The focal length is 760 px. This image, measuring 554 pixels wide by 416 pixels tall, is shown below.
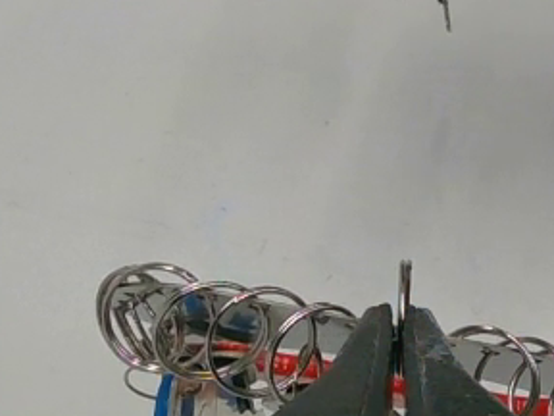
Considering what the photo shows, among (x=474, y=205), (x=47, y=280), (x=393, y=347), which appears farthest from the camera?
(x=47, y=280)

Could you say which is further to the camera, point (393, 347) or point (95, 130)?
point (95, 130)

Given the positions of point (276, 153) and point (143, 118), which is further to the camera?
point (143, 118)

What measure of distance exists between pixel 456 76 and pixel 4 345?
0.29 meters

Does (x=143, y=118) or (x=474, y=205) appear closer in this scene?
(x=474, y=205)

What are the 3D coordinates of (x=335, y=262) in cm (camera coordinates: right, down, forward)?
(3.1, 2.8, 39.3)

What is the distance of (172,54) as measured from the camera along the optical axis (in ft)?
1.67

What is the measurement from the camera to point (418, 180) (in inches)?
15.72

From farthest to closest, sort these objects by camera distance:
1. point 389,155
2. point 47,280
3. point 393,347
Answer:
point 47,280 → point 389,155 → point 393,347

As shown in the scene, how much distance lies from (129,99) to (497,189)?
245 millimetres

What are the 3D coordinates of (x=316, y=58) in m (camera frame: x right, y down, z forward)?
(0.025, -0.090, 0.465)

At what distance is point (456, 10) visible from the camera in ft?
1.47

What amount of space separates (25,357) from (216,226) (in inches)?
4.88

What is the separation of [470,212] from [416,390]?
0.956 feet

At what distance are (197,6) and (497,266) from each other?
10.99 inches

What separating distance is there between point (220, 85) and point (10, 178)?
0.14 meters

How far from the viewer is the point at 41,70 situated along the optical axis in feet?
1.78

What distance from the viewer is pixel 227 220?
0.43 m

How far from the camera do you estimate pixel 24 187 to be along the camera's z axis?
49.5 cm

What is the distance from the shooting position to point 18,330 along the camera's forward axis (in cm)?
44.4

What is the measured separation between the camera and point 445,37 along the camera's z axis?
0.44 m

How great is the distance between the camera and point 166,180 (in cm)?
45.9

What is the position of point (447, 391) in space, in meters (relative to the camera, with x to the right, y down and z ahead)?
(0.022, 0.024, 0.096)
